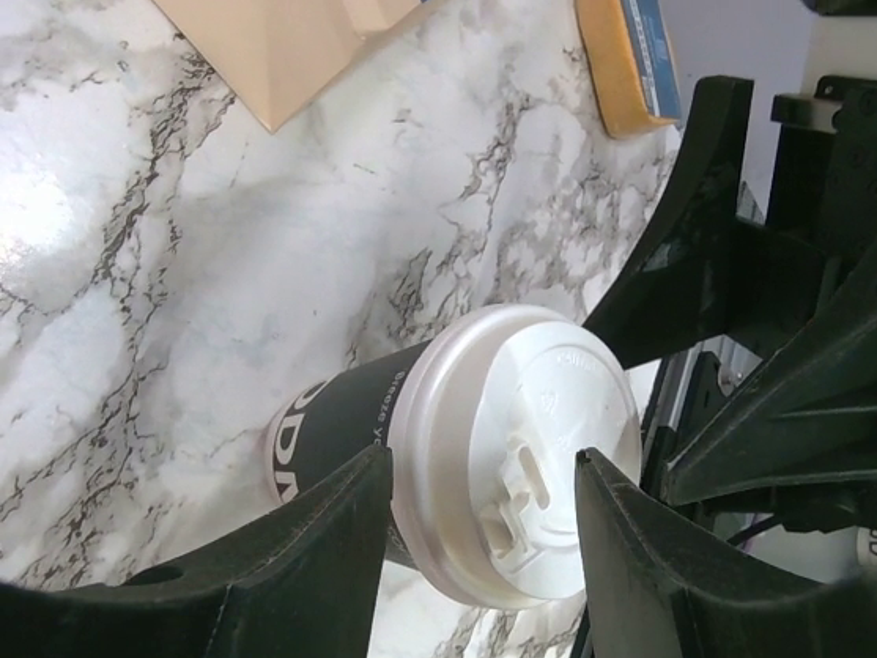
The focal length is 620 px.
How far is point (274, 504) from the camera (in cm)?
23.9
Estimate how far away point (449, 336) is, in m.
0.168
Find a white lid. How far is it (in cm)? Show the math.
Position in the image: (515, 391)
Opposite edges: (442, 589), (574, 324)
Apparent size = √((574 − 442)² + (589 − 324)²) = 296 px
Physical size ≈ 8.2 cm
Distance = focal length × physical size / apparent size = 620 × 8.2 / 296 = 17.2 cm
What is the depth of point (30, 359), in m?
0.187
